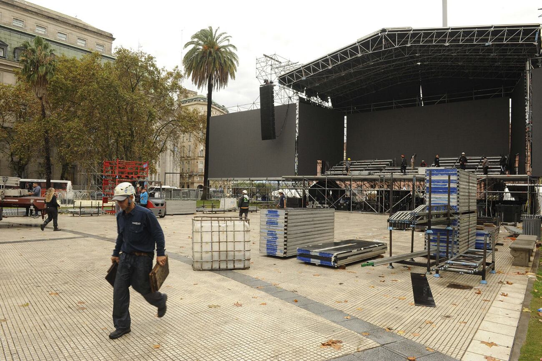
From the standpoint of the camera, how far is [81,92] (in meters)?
31.5

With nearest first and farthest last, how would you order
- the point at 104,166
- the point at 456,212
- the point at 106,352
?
the point at 106,352, the point at 456,212, the point at 104,166

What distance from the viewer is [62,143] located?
3738 cm

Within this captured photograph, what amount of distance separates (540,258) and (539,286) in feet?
14.8

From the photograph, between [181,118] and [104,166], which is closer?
[104,166]

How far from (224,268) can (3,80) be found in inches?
2113

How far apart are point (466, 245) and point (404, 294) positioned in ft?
13.6

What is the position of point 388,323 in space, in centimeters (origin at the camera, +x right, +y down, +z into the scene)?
(163, 198, 505)

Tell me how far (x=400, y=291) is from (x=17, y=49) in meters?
57.1

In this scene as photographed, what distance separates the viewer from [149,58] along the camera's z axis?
33281mm

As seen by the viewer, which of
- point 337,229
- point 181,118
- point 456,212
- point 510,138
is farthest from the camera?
point 181,118

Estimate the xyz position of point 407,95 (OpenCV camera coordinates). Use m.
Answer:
(13.85, -8.62, 37.03)

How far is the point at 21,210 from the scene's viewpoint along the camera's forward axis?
896 inches

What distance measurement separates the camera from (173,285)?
6848mm

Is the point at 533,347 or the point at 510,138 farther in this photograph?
the point at 510,138

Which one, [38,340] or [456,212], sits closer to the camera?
[38,340]

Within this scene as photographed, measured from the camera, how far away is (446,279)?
778 cm

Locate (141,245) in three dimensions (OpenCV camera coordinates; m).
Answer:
(-1.60, 0.80, 4.50)

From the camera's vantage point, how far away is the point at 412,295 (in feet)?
21.3

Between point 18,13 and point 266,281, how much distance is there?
60.9 m

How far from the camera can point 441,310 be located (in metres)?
5.66

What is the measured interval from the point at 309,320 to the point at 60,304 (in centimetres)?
377

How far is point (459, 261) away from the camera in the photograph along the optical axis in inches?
315
